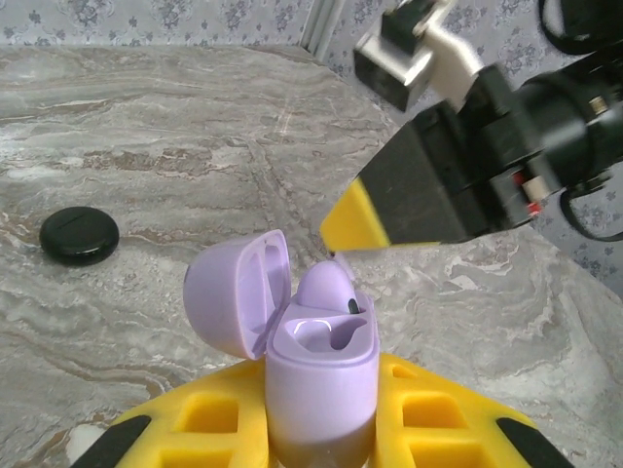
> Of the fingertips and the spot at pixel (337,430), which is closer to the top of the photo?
the fingertips
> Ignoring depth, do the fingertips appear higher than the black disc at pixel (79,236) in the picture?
no
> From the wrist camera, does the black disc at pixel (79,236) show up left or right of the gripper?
left
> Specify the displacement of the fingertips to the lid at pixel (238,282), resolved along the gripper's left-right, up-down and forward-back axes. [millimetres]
15 to the left; 35 up; 11 back
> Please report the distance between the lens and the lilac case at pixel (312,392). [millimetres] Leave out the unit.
61
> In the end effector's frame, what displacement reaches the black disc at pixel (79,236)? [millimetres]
169 to the left; 44 down; 168 forward
